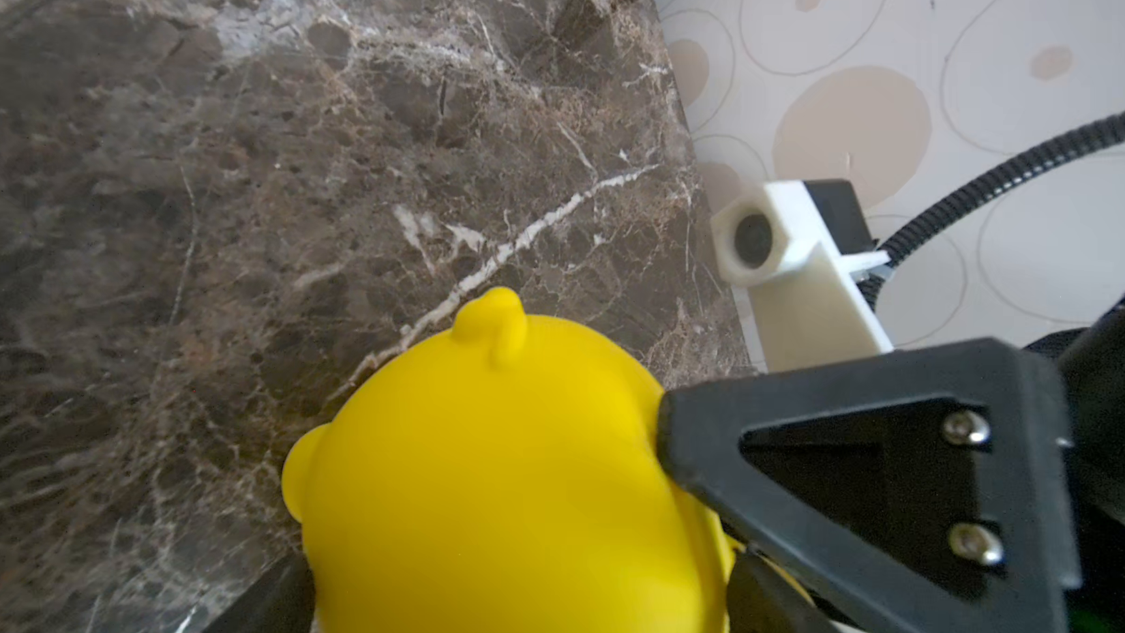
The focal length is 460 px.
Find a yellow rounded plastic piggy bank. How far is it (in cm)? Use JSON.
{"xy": [520, 567], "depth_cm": 8.0}
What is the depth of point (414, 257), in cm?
17.8
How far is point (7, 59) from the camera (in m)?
0.108
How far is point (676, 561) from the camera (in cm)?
8.4
